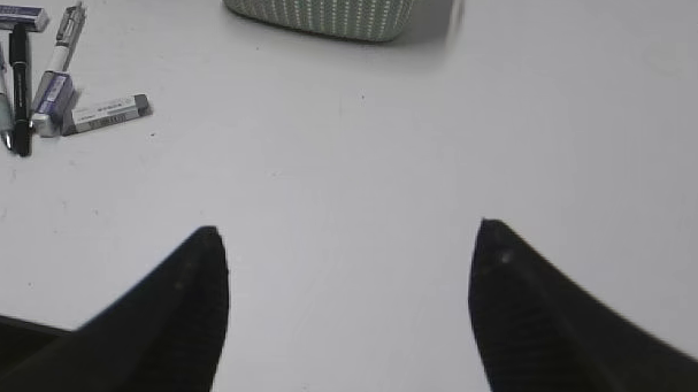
<question>What is the separation between the fingertips and the pens near (x=17, y=85)? Roughly is fine. Tell me briefly.</question>
<answer>The pens near (x=17, y=85) is located 420 millimeters from the end effector's fingertips.</answer>
